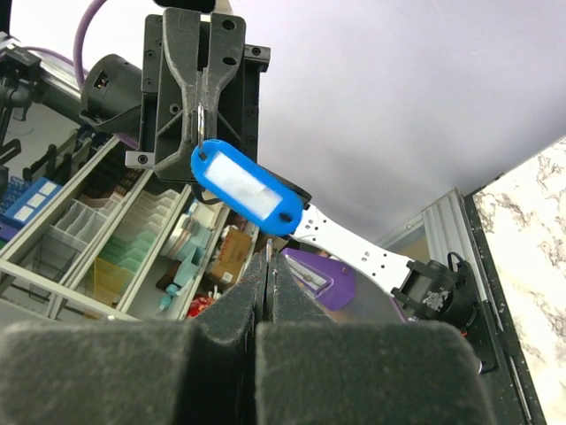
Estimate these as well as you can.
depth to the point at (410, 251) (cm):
78.9
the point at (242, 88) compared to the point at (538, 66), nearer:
point at (242, 88)
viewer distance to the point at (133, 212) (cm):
241.5
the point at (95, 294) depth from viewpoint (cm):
189.3
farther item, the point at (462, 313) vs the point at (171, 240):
point at (171, 240)
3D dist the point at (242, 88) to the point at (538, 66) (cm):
58.8
